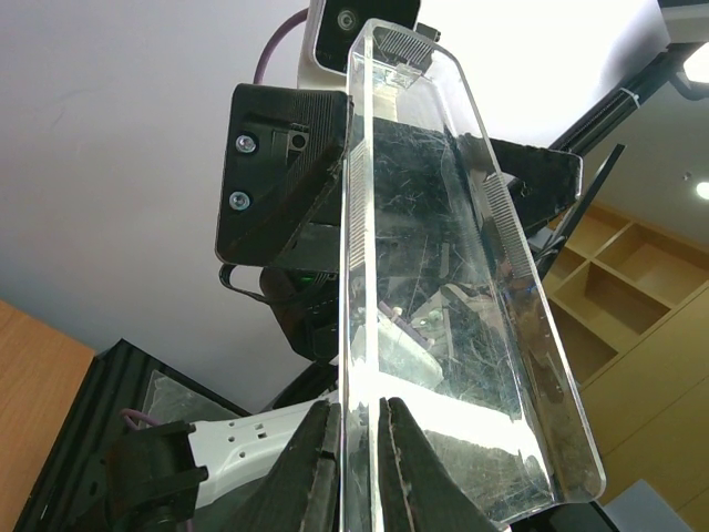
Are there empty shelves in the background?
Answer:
Yes, on the right
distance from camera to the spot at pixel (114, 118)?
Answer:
0.54 m
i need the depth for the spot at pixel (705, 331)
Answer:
2.82 m
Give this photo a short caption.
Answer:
Gripper holding a scratched clear plastic container
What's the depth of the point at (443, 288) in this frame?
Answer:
0.16 m
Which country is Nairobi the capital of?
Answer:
Kenya
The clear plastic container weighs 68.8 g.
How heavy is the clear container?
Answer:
The clear container weighs 68.8 g.
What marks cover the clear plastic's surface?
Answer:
Fine scratches
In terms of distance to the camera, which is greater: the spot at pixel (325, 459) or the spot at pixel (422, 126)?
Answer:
The spot at pixel (422, 126)
